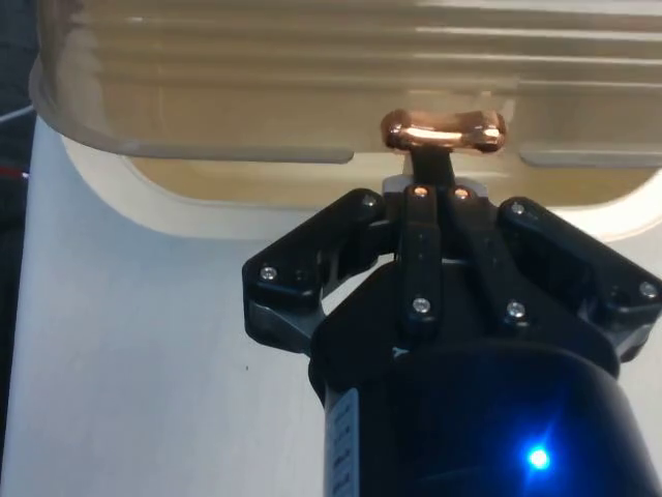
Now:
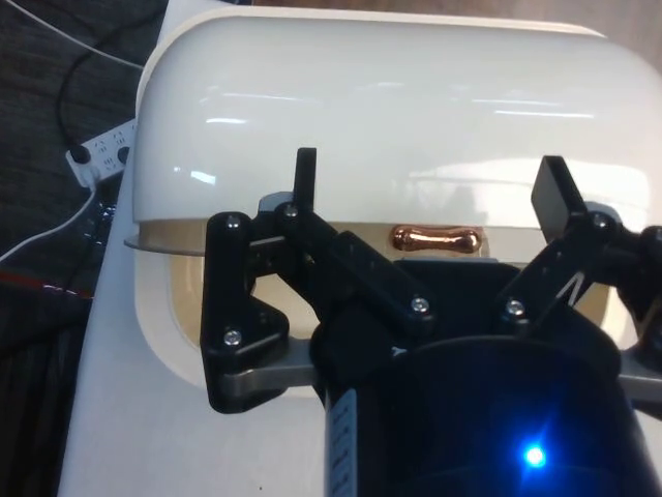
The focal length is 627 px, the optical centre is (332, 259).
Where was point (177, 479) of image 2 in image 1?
[148, 357]
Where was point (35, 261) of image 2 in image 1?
[11, 148]
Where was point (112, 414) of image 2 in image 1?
[66, 283]
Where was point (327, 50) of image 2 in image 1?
out of view
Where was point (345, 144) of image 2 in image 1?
out of view
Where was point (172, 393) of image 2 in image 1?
[135, 258]
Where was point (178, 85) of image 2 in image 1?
out of view
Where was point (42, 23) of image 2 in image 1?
out of view
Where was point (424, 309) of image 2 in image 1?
moved
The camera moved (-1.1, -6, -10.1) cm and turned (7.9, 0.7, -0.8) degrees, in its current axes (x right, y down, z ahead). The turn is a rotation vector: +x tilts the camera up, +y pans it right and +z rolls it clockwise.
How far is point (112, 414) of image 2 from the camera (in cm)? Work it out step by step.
Same point in image 1: (66, 283)
Lens distortion: small
Without the rotation = (66, 283) rotated by (-7.9, -0.7, 0.8) degrees = (52, 367)
Parallax in x = 52 − 112 = -60 px
Pixels from centre = 52 − 332 = -280 px
Depth = (focal length × move right − pixels from centre × move ahead) ÷ parallax = (627 × (-1.1) − (-280) × (-10.1)) ÷ (-60) = (-689.7 − 2828) ÷ (-60) = -3517.7 ÷ (-60) = 58.6 cm
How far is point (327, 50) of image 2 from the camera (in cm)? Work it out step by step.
Same point in image 1: out of view, so can't triangulate
Depth ≈ 33.9 cm
